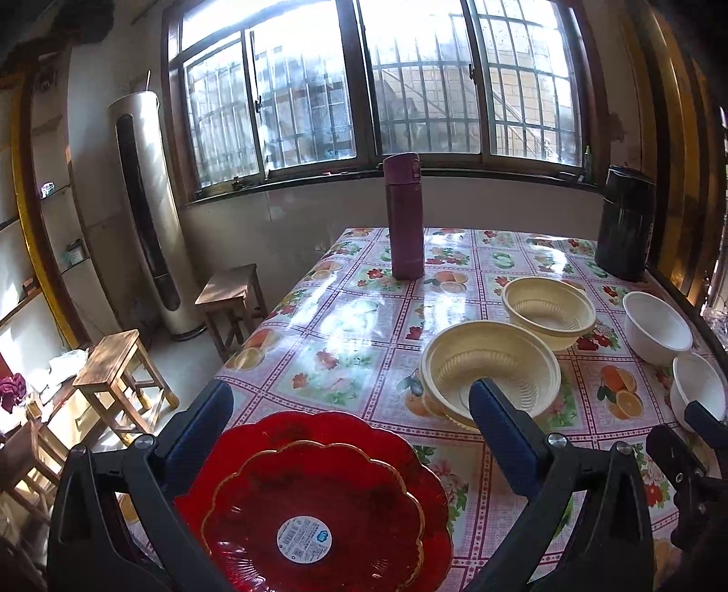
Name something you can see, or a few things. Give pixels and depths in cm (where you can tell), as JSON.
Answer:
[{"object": "maroon flask", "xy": [404, 216], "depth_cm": 44.5}, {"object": "black canister", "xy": [626, 223]}]

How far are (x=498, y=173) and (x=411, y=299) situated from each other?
3.465 feet

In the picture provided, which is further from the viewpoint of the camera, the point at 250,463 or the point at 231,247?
the point at 231,247

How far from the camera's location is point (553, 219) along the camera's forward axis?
108.1 centimetres

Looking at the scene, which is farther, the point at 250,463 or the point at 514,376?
the point at 514,376

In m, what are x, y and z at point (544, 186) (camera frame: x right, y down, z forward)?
(0.927, -0.536, 1.022)

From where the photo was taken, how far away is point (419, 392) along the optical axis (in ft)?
0.91

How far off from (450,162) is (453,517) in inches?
56.83

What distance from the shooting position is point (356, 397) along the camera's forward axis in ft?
0.93

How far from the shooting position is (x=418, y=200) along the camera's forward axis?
0.44 meters

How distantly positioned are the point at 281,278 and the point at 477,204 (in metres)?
1.22

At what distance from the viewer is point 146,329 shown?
166.1 centimetres

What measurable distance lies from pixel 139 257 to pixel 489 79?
2.27 meters

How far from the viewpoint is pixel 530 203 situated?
108.7cm

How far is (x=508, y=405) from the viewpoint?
80 millimetres

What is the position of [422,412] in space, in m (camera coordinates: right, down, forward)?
(0.071, 0.112, 0.256)

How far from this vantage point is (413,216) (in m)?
0.45
